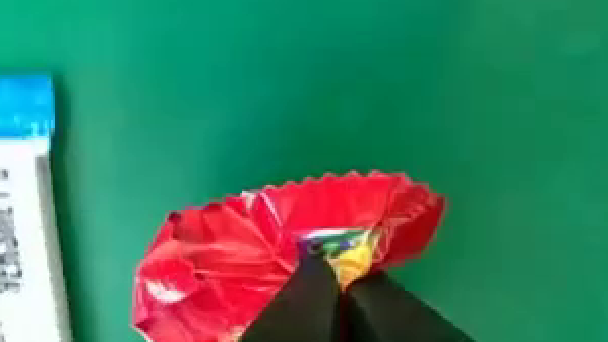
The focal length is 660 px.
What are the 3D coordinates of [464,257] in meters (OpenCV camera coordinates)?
(0.035, 0.019, 0.146)

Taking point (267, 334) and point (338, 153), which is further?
point (338, 153)

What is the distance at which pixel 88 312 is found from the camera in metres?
0.154

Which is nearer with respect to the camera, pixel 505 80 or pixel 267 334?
pixel 267 334

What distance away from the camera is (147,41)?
0.134m

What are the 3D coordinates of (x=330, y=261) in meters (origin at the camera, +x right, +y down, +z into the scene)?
(0.004, 0.014, 0.103)

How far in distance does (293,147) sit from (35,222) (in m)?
0.057

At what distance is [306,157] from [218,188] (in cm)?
2.0

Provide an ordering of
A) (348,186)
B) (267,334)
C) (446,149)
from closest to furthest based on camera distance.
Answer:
(267,334) → (348,186) → (446,149)

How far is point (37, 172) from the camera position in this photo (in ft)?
0.445

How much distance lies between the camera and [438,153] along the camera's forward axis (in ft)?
0.457

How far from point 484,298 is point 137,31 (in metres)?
0.095

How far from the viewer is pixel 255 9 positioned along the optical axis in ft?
0.432

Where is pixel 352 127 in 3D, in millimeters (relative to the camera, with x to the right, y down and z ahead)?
(10, -9, 138)

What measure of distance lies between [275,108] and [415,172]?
0.107 ft

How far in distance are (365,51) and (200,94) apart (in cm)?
3.5

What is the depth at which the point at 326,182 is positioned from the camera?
0.382 feet

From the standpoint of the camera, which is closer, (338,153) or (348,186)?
(348,186)

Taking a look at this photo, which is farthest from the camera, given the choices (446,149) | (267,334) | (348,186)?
(446,149)

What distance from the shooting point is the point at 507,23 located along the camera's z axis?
131 mm

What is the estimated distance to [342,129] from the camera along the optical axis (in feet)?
0.454

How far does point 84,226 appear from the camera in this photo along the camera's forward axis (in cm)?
14.8

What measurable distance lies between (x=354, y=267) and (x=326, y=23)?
54 millimetres
